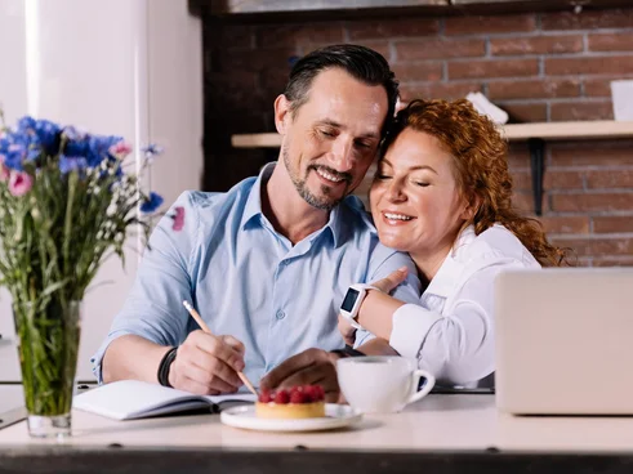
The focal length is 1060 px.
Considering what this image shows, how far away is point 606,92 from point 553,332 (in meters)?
2.47

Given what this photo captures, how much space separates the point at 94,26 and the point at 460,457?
7.13 feet

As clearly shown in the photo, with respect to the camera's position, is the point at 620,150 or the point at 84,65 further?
the point at 620,150

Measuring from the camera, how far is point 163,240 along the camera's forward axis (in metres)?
2.31

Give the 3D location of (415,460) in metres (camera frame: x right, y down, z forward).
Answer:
(0.11, 0.24, 1.16)

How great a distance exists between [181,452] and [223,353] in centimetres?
44

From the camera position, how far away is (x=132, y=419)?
1.43 meters

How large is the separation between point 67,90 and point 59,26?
183mm

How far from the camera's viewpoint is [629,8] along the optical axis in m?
3.63

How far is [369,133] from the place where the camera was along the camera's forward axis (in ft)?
7.44

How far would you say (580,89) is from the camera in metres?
3.66

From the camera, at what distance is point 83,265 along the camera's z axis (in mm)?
1296

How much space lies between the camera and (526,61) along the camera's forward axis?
3.67 metres

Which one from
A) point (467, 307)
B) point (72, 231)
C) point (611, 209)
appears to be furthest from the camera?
point (611, 209)

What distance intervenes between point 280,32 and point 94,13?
945 millimetres

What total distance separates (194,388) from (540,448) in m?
0.67

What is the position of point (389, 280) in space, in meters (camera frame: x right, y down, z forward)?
(0.14, 0.08, 2.08)

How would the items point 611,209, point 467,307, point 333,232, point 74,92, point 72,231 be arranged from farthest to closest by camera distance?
1. point 611,209
2. point 74,92
3. point 333,232
4. point 467,307
5. point 72,231

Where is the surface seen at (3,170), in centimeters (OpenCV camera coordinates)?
(-37, -8, 125)

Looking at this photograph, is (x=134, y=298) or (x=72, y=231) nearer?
(x=72, y=231)

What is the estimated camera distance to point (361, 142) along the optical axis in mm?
2290

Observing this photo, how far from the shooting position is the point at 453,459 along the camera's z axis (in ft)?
3.77
